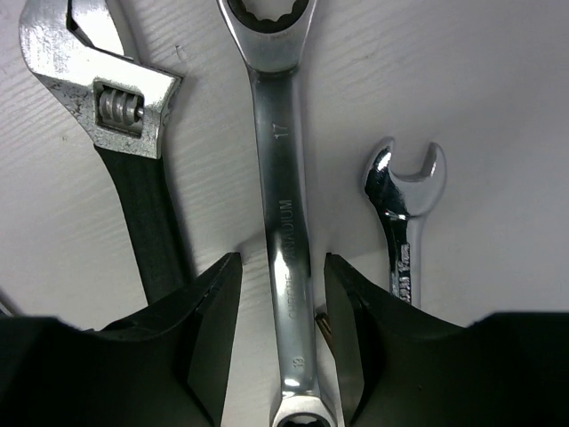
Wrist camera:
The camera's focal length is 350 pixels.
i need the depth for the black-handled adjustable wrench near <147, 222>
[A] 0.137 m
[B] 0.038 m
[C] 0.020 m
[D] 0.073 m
[A] 0.137 m
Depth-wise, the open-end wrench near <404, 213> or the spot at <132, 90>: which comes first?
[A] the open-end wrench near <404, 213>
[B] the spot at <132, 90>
[B] the spot at <132, 90>
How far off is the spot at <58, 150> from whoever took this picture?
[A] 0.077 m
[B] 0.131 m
[B] 0.131 m
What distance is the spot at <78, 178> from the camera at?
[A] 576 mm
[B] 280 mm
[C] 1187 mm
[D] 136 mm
[D] 136 mm
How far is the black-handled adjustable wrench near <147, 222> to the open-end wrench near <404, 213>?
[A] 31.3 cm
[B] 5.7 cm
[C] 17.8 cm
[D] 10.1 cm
[D] 10.1 cm
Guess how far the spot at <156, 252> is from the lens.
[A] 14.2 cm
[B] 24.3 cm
[A] 14.2 cm
